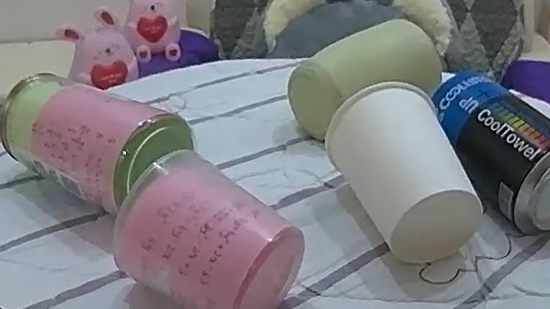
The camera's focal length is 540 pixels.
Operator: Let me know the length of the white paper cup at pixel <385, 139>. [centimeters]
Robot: 10.5
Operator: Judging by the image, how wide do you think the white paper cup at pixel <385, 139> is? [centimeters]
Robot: 5.8
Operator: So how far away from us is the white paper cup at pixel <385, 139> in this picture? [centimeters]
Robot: 28.3
